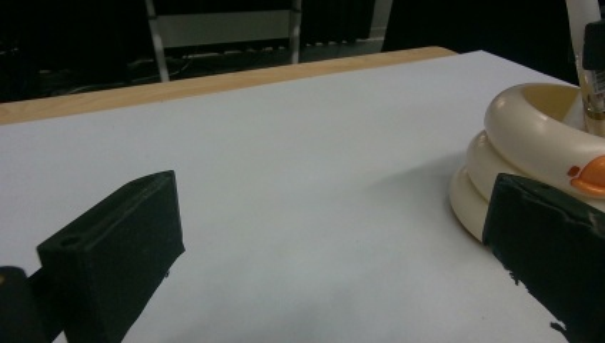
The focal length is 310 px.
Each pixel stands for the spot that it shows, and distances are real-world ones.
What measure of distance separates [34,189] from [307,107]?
26.6 centimetres

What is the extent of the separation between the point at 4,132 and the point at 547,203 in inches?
15.66

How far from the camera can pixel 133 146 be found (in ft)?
0.93

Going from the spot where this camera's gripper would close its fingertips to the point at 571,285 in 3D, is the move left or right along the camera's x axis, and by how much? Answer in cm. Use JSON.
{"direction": "right", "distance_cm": 4.2}

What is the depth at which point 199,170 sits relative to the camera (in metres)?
0.27

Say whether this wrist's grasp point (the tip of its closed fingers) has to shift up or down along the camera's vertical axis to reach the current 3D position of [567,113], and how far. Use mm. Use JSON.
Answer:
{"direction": "up", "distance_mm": 50}

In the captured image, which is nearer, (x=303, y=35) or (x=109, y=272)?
(x=109, y=272)

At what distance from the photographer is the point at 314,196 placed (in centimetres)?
25.3

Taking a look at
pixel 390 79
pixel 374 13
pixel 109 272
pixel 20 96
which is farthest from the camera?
pixel 374 13

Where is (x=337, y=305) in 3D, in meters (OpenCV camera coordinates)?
(0.021, 0.079, 0.183)

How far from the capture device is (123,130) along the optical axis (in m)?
0.30

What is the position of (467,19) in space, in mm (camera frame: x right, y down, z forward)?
(574, -532, 1070)

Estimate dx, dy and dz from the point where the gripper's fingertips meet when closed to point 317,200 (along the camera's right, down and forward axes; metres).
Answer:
(0.002, 0.015, 0.135)

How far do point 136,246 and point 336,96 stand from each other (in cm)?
35.8

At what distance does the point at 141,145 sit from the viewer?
288mm

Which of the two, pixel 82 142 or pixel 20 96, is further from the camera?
pixel 20 96

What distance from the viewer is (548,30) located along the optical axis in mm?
848

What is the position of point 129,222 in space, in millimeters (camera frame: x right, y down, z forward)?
(-38, 11, 67)

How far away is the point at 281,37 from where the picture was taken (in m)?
2.01

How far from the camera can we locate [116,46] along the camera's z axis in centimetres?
140.9

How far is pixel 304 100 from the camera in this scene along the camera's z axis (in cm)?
38.3

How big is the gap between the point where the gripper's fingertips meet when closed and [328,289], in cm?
10.0

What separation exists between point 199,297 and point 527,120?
21.7 centimetres

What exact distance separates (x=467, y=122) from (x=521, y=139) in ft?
0.70

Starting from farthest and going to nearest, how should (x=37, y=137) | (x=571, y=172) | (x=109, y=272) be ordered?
(x=37, y=137)
(x=571, y=172)
(x=109, y=272)

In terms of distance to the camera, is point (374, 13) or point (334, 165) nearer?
point (334, 165)

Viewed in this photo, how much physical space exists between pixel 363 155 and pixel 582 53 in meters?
0.17
